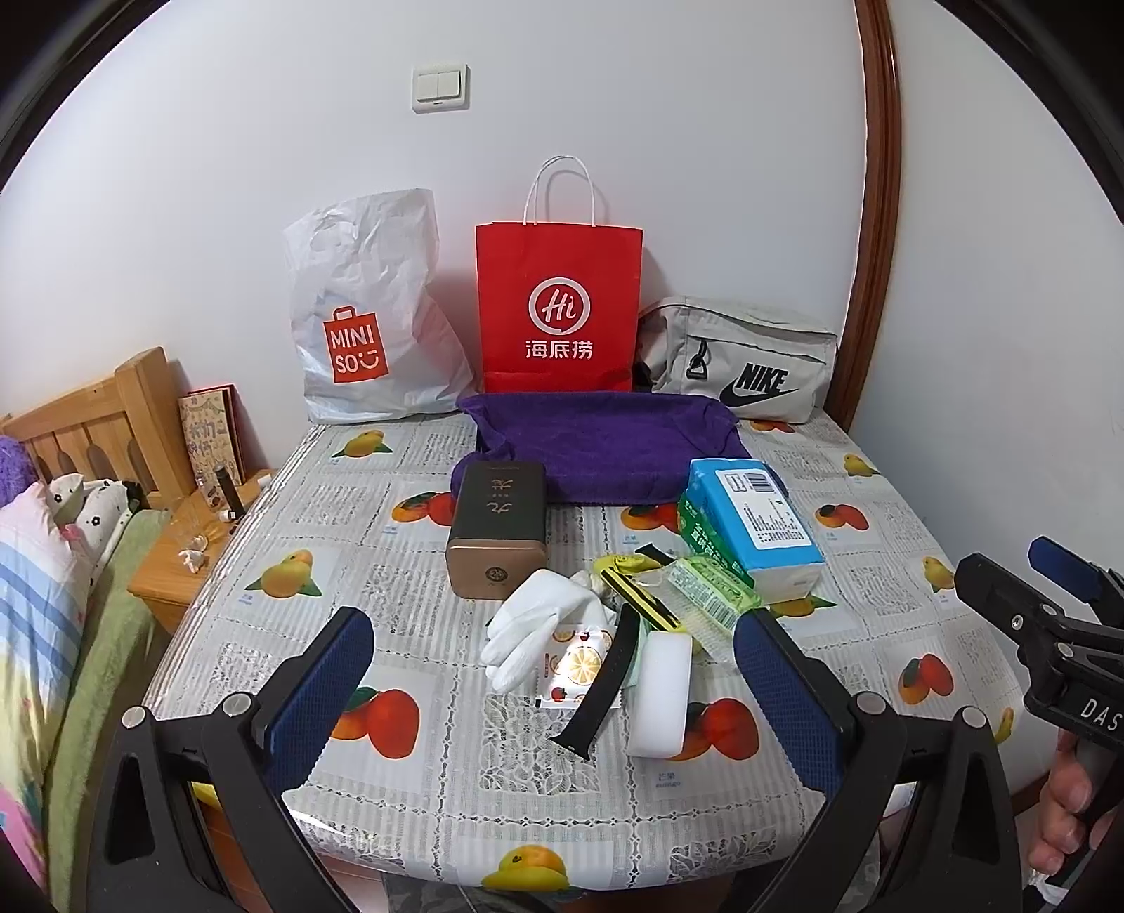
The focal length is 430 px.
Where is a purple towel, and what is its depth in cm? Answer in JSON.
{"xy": [605, 447], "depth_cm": 55.8}
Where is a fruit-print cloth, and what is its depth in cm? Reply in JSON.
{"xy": [436, 759], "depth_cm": 24.2}
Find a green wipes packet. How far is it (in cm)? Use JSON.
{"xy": [714, 587], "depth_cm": 29.6}
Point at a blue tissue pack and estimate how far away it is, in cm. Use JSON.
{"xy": [752, 520], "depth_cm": 36.5}
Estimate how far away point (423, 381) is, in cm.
56.4
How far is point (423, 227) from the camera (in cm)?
45.3
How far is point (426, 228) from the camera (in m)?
0.46
